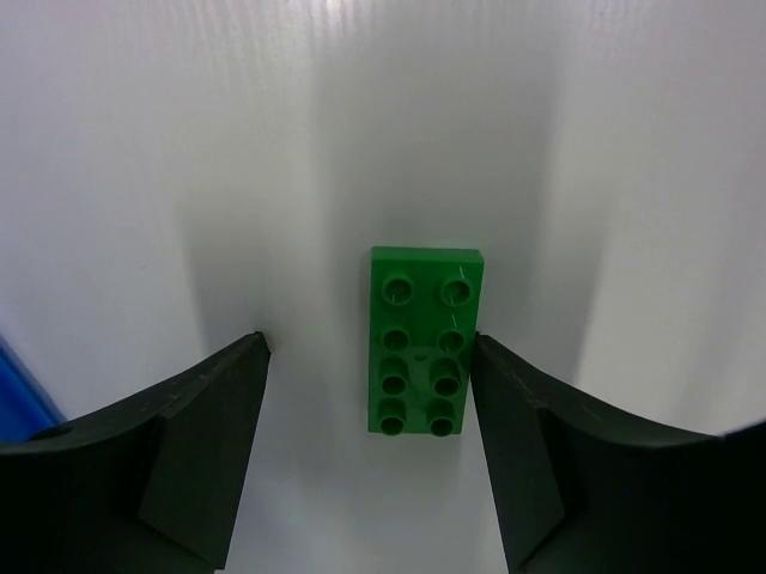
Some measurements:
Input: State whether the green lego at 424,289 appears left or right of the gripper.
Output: Right
